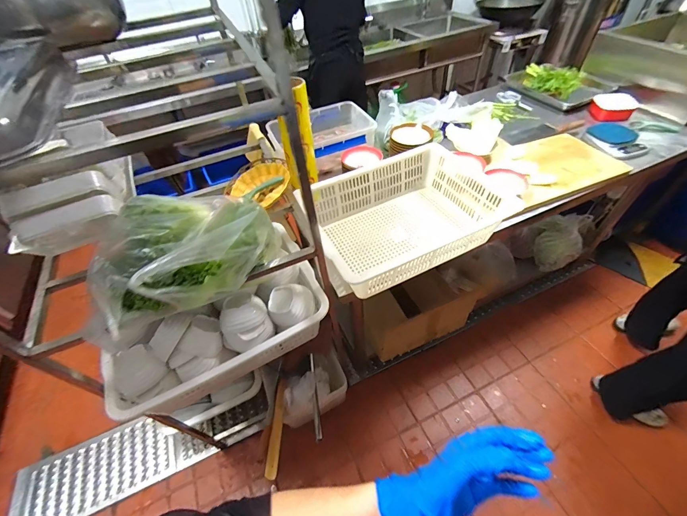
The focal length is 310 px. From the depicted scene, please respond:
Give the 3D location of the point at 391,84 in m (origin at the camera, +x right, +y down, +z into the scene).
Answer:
(0.339, -1.224, 2.206)

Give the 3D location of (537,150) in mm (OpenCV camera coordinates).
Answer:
(658, -363, 1061)

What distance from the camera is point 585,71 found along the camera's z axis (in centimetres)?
131.5

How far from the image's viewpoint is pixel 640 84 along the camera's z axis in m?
1.18

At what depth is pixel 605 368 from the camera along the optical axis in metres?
1.27

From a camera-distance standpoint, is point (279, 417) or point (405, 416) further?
point (405, 416)

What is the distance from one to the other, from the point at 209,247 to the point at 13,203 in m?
0.41

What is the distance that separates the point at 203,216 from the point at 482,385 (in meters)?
1.25

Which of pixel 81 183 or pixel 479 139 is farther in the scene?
pixel 479 139

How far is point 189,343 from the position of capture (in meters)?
0.67

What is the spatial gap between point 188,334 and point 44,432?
53.47 inches

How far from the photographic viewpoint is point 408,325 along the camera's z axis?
110.7 centimetres

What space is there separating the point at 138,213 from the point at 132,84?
0.28m

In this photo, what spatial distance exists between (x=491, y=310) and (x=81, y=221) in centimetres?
154.9

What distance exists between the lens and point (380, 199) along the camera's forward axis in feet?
3.23

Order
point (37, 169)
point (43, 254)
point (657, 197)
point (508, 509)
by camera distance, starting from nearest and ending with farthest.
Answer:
point (37, 169)
point (43, 254)
point (508, 509)
point (657, 197)

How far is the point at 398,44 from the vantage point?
1.98 meters

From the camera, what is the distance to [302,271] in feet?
2.79

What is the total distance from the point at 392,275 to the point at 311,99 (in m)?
1.41

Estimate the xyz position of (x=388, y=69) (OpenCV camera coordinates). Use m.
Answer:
(0.296, -1.255, 2.080)

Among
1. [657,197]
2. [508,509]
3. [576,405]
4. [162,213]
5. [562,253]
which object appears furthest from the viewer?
[657,197]

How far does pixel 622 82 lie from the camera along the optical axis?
1224mm
